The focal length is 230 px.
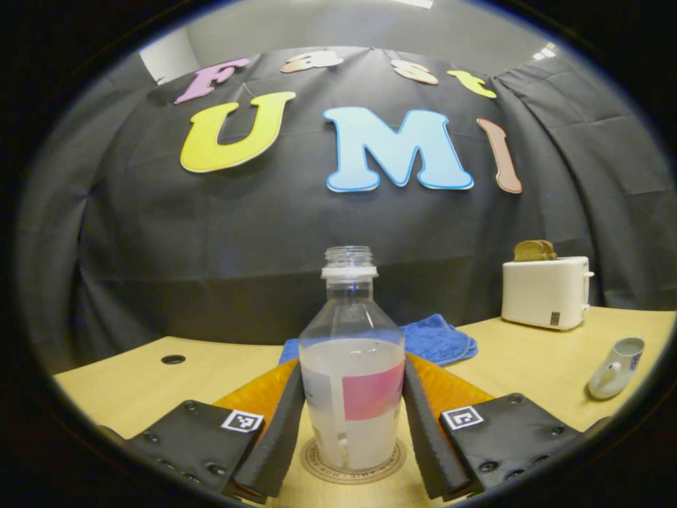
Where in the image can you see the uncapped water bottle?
[352,382]

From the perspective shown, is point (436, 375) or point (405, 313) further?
point (405, 313)

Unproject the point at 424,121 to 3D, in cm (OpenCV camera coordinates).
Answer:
(22.8, -41.2, 48.2)

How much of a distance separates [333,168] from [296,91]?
1.210ft

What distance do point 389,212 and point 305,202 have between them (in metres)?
0.18

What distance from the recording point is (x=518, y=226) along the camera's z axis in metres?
0.48

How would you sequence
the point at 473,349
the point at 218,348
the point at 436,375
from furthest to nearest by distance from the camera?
1. the point at 218,348
2. the point at 473,349
3. the point at 436,375

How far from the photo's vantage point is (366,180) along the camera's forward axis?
0.46 m

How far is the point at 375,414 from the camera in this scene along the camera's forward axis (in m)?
0.09

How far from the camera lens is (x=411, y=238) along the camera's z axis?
0.45 metres

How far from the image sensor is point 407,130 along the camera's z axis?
0.47m

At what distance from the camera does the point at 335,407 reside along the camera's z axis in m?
0.09

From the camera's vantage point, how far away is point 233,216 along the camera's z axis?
45.5cm

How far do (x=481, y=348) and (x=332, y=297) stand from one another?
1.209 feet

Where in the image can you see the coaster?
(318, 462)

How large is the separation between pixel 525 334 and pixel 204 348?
70.7cm

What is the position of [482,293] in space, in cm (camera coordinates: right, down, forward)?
(34.6, 10.6, 45.7)

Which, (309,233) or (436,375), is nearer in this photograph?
(436,375)

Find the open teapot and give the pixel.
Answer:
[614, 358]

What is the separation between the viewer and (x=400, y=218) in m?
0.46
